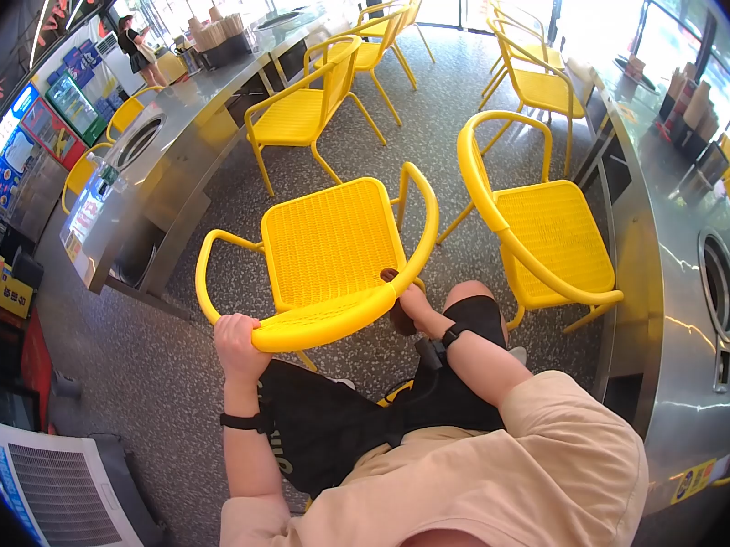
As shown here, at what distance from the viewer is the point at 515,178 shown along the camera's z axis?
136.1cm

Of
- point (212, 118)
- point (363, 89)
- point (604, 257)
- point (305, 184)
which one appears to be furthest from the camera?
point (363, 89)

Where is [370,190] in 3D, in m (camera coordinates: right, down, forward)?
(0.018, -0.271, 0.886)

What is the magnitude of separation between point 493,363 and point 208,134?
1328 millimetres

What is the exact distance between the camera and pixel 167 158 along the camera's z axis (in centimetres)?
86.7

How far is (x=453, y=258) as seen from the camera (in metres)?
1.222

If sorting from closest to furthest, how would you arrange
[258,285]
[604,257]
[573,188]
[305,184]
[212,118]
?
[604,257], [573,188], [212,118], [258,285], [305,184]

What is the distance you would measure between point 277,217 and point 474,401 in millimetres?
801

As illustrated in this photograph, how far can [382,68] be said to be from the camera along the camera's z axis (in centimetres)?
196.0

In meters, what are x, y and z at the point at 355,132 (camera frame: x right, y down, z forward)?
(-0.058, -0.899, 1.630)

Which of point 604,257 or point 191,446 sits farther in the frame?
point 191,446

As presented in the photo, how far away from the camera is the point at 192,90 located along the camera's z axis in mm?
1306

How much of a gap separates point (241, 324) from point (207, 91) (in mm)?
1726

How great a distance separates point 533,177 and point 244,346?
1.670 m

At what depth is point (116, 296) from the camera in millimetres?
1454

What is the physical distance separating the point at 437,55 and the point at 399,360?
8.510ft

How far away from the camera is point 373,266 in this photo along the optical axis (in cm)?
79.7

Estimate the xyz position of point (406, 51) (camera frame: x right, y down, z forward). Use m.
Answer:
(0.420, -2.196, 2.116)

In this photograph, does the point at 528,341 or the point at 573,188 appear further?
the point at 528,341

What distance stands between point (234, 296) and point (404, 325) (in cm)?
98.2

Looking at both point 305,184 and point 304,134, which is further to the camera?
point 305,184

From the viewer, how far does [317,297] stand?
0.781 metres

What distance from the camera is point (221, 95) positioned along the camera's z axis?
0.949 meters
